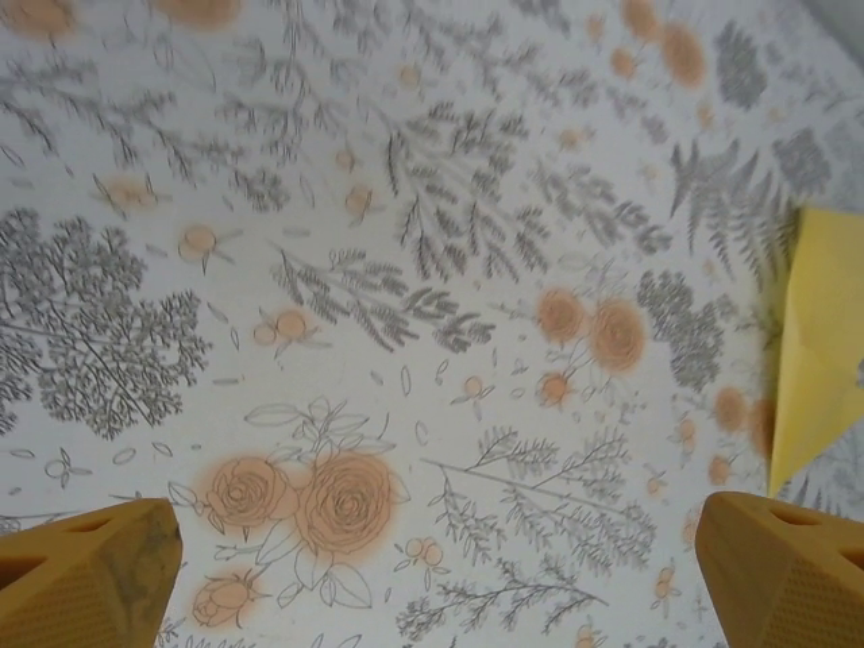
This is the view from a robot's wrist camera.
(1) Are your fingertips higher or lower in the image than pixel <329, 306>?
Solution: lower
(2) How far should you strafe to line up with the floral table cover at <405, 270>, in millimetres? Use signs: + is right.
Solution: -13
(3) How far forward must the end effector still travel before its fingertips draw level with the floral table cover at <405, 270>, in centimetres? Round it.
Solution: 16
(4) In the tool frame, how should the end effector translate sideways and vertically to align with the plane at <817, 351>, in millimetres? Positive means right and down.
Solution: [253, 93]
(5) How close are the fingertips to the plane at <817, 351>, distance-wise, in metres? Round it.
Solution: 0.36
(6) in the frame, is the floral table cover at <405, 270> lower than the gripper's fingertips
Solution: no
